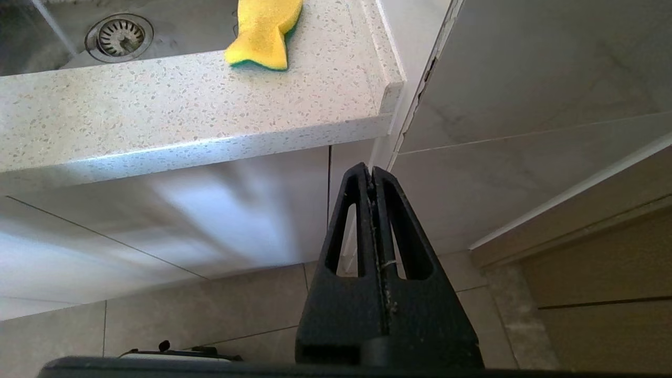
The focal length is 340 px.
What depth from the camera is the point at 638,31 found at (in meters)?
0.23

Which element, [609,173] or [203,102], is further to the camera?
[609,173]

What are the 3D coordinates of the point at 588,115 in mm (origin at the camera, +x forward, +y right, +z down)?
(354, 272, -84)

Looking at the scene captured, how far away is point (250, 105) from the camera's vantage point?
31.2cm

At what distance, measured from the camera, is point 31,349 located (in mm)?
1151

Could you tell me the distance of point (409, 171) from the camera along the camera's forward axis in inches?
16.35

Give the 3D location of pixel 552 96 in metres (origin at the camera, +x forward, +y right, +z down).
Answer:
(0.299, 0.197, -0.087)

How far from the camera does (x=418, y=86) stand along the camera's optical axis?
252 mm

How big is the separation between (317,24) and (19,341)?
150.8cm

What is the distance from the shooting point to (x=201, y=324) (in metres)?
1.17

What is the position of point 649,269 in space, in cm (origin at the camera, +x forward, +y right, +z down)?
(71.0, 67.8, 16.3)

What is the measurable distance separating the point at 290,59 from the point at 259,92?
0.05 m

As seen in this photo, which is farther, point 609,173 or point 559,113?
point 609,173

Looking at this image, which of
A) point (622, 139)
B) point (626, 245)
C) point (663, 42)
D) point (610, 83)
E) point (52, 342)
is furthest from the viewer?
point (52, 342)

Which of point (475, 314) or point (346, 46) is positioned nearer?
point (346, 46)

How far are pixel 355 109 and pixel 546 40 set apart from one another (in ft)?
0.51

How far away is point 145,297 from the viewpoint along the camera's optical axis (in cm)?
119.1

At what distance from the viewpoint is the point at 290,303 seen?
1.20m

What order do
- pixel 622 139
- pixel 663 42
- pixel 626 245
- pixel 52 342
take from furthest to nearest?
pixel 52 342 → pixel 626 245 → pixel 622 139 → pixel 663 42

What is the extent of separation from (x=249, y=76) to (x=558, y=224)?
0.76 meters

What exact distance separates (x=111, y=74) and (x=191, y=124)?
0.10m

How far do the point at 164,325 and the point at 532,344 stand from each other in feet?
4.26

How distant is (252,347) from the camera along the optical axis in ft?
3.75
